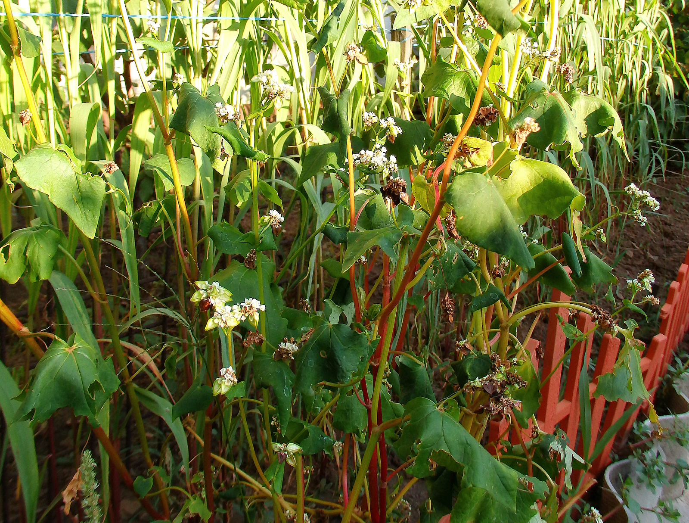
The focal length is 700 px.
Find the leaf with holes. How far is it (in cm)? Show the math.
Location: (329, 356)
Edge pixels: (299, 390), (352, 328)
Apparent size = √((352 - 299)² + (390 - 328)²) = 82 px
Actual size ≈ 6.4 cm
Distance from the camera = focal length × actual size / apparent size = 700 × 6.4 / 82 = 54.6 cm
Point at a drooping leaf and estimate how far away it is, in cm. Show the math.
Location: (453, 451)
Edge pixels: (405, 414), (515, 497)
Apparent size = √((515 - 405)² + (497 - 414)²) = 138 px
Actual size ≈ 10.5 cm
Distance from the camera = focal length × actual size / apparent size = 700 × 10.5 / 138 = 53.3 cm
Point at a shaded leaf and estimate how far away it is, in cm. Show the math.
Location: (69, 381)
Edge pixels: (17, 411), (111, 360)
Apparent size = √((111 - 17)² + (411 - 360)²) = 107 px
Actual size ≈ 8.0 cm
Distance from the camera = focal length × actual size / apparent size = 700 × 8.0 / 107 = 52.3 cm
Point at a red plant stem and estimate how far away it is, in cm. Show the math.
Location: (446, 176)
Edge pixels: (386, 317), (518, 5)
Apparent size = √((518 - 386)² + (317 - 5)²) = 339 px
Actual size ≈ 23.7 cm
Distance from the camera = focal length × actual size / apparent size = 700 × 23.7 / 339 = 48.9 cm
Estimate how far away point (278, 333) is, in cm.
59.6
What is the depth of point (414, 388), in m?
0.653
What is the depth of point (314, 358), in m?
0.549
